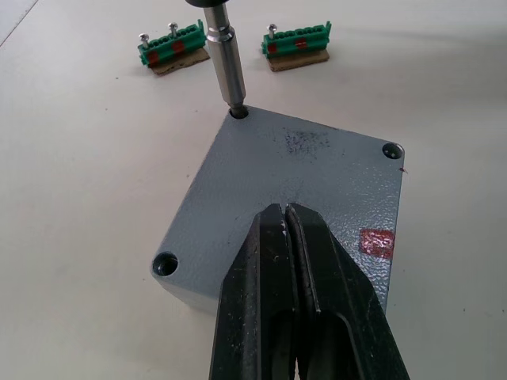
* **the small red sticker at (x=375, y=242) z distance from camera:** 10.1 cm
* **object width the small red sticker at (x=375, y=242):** 1.1 cm
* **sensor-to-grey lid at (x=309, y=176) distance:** 11.3 cm
